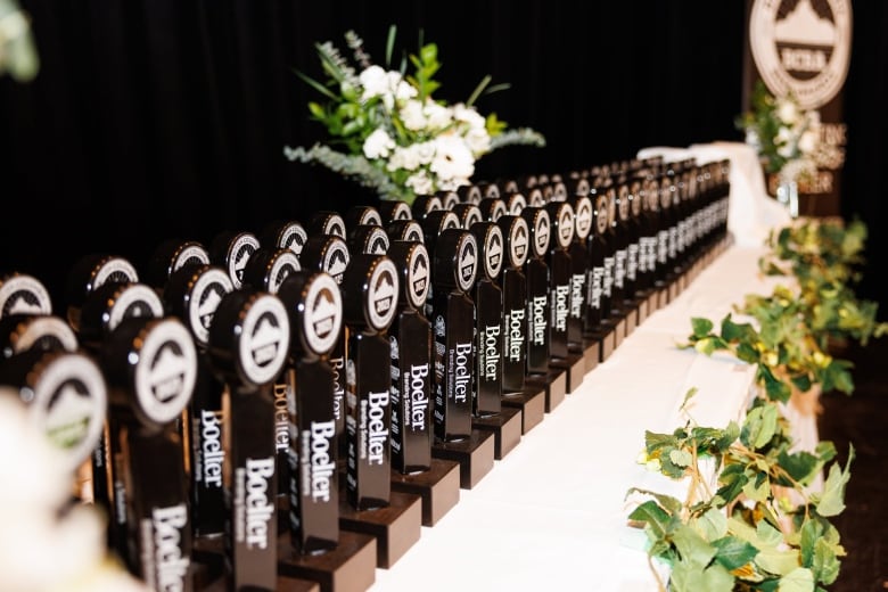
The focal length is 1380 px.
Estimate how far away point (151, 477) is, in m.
1.117
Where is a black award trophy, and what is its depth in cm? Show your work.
Pixel: (373, 412)
Edges: (362, 253), (383, 567)
Size in the image = sqrt((383 - 362)**2 + (567 - 253)**2) = 315 px
Physical size ~ 30.7 cm
Distance from the camera = focal length * physical size / size in the image = 1380 * 30.7 / 315 = 134.5 cm
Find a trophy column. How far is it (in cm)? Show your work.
Pixel: (416, 389)
Edges: (404, 241), (427, 524)
Size in the image = sqrt((427 - 404)**2 + (524 - 241)**2) = 284 px
Physical size ~ 29.4 cm
Distance from the camera = focal length * physical size / size in the image = 1380 * 29.4 / 284 = 142.9 cm
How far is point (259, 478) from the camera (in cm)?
119.4
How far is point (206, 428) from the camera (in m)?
1.276
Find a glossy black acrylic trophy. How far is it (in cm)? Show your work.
Pixel: (317, 443)
Edges: (305, 272), (326, 589)
Size in the image = sqrt((326 - 305)**2 + (589 - 272)**2) = 318 px
Physical size ~ 28.9 cm
Distance from the camera = focal length * physical size / size in the image = 1380 * 28.9 / 318 = 125.4 cm
